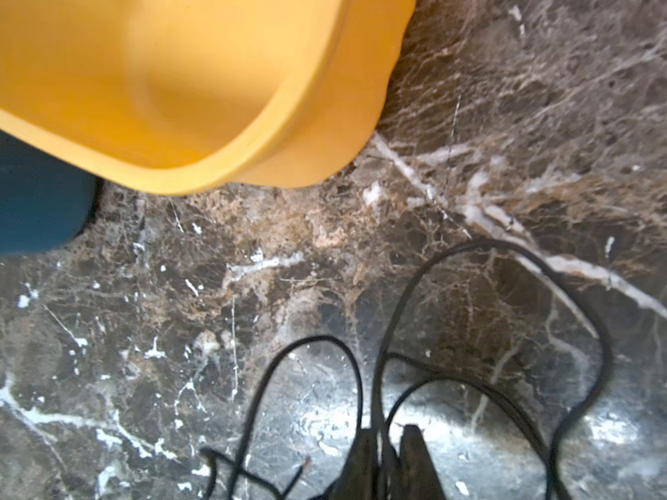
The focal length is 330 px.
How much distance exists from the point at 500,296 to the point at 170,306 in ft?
0.523

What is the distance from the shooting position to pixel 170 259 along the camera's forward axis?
18.6 centimetres

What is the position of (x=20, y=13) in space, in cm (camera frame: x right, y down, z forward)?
(-11.8, -8.6, 15.3)

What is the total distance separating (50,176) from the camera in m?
0.181

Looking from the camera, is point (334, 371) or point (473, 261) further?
point (334, 371)

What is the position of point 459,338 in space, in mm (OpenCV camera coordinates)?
(48, 32, 120)

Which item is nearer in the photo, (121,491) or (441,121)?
(441,121)

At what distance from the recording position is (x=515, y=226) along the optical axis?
11.0 centimetres

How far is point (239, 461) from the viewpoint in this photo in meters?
0.168

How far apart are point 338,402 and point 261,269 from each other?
6.5cm

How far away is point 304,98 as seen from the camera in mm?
74

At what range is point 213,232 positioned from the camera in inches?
6.82

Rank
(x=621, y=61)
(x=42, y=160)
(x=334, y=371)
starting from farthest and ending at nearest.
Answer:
(x=42, y=160) > (x=334, y=371) > (x=621, y=61)

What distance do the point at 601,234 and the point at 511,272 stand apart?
31mm

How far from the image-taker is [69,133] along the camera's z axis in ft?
0.388

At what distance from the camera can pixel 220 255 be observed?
0.171 meters

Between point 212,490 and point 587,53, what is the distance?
0.777 ft

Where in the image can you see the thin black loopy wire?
[481, 244]
